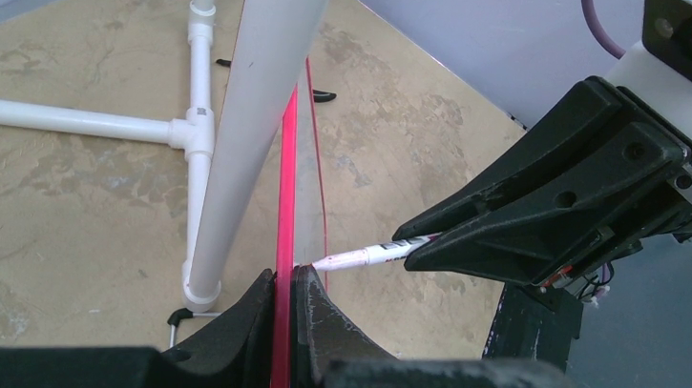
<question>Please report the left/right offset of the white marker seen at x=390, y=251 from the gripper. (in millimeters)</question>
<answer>right by 48</answer>
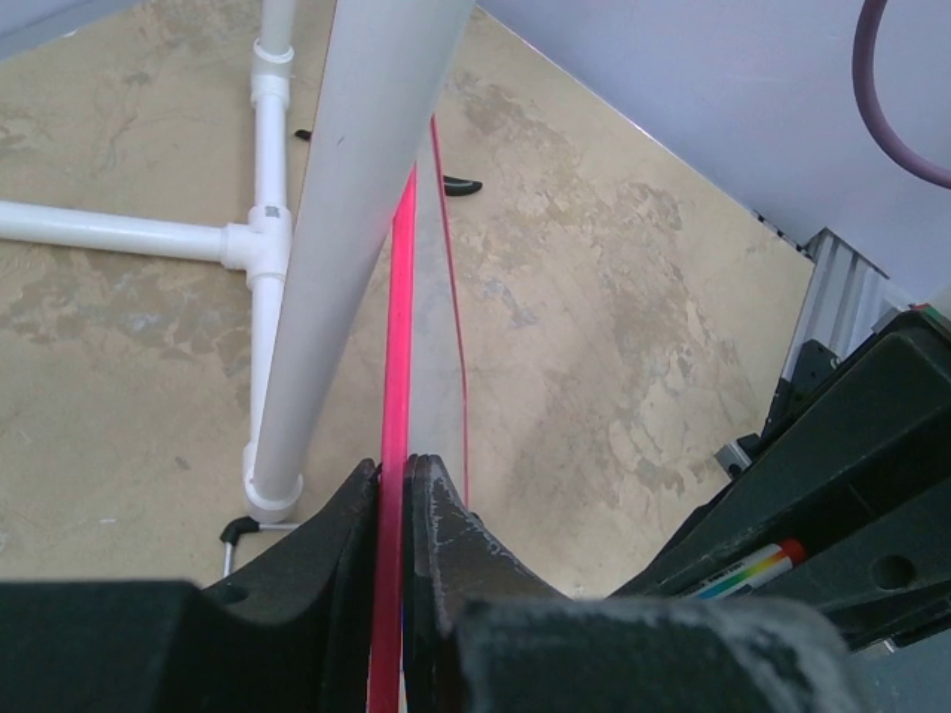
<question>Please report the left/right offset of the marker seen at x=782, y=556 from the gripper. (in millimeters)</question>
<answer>right by 105</answer>
